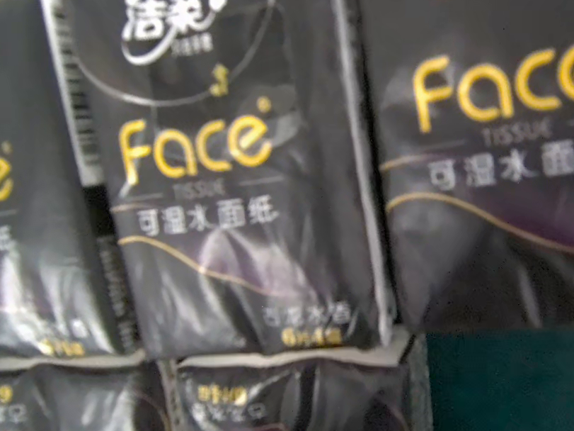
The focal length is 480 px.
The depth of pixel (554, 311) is 6.6 centimeters.
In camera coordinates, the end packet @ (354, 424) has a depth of 7.8 centimeters.
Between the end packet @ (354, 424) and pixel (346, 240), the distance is 2.9 centimeters.
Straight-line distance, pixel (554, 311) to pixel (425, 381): 3.3 centimeters.
